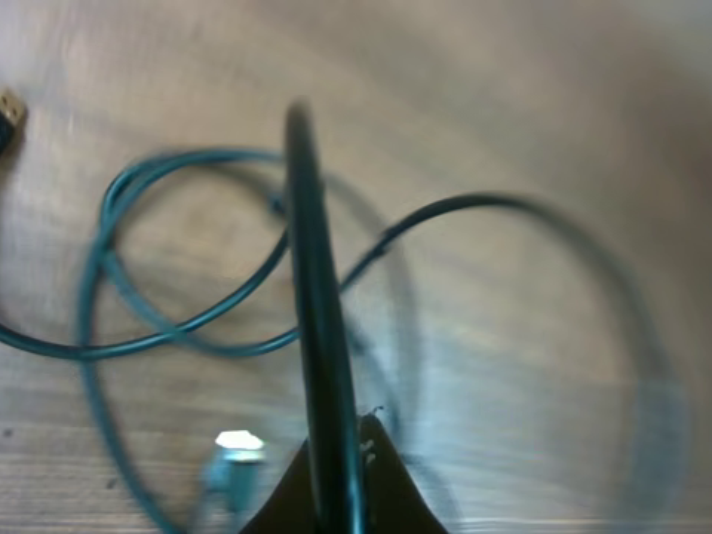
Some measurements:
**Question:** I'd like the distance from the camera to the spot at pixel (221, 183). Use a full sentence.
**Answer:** The camera sees the spot at pixel (221, 183) at a depth of 0.251 m.

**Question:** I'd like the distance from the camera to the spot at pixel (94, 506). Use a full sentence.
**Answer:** The camera sees the spot at pixel (94, 506) at a depth of 0.210 m.

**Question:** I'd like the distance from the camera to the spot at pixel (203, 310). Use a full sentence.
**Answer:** The camera sees the spot at pixel (203, 310) at a depth of 0.242 m.

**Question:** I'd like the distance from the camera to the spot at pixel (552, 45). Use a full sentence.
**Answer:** The camera sees the spot at pixel (552, 45) at a depth of 0.424 m.

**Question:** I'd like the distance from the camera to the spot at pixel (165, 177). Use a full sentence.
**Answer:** The camera sees the spot at pixel (165, 177) at a depth of 0.235 m.

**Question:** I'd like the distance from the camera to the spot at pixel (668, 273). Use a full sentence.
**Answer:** The camera sees the spot at pixel (668, 273) at a depth of 0.515 m.

